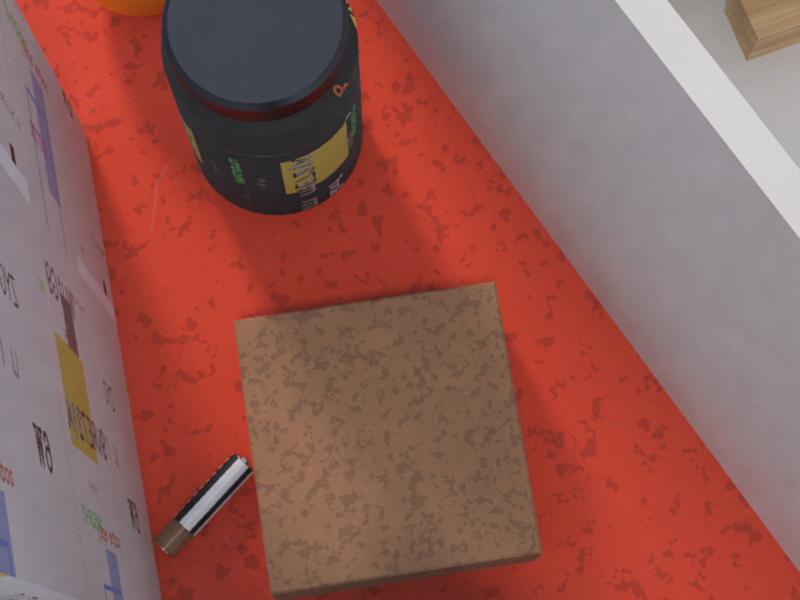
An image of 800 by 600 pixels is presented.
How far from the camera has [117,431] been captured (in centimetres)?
59.9

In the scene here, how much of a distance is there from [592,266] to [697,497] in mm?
97

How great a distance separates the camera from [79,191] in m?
0.622

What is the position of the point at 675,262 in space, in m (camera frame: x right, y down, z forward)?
(0.089, -0.012, 0.545)

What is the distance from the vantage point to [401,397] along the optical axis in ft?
2.014

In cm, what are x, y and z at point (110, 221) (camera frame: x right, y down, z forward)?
(-11.4, -3.1, 66.8)

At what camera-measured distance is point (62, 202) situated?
0.571 meters

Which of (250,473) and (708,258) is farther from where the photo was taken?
(250,473)

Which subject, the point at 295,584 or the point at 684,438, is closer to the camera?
the point at 295,584

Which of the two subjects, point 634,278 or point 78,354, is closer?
point 78,354

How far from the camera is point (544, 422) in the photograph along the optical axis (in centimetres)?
65.0

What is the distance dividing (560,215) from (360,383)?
0.099 metres

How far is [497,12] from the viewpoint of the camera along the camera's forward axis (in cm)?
55.4

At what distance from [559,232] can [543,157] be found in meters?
0.051

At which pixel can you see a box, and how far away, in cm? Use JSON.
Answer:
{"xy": [386, 441], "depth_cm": 61.0}

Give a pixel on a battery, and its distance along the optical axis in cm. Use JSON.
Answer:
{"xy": [203, 505], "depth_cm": 63.2}

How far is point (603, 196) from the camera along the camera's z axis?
0.572 metres

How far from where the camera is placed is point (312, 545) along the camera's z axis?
601 mm

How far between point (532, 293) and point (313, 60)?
0.152 m
